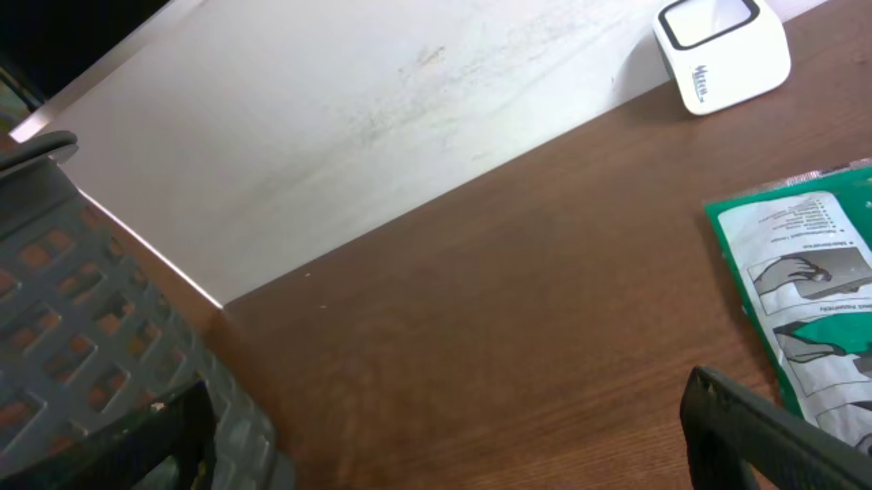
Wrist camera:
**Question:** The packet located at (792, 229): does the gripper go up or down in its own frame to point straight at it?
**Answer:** Down.

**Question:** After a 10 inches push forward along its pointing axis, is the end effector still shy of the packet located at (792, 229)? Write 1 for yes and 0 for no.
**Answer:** 0

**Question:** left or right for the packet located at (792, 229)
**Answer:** Right for the packet located at (792, 229).

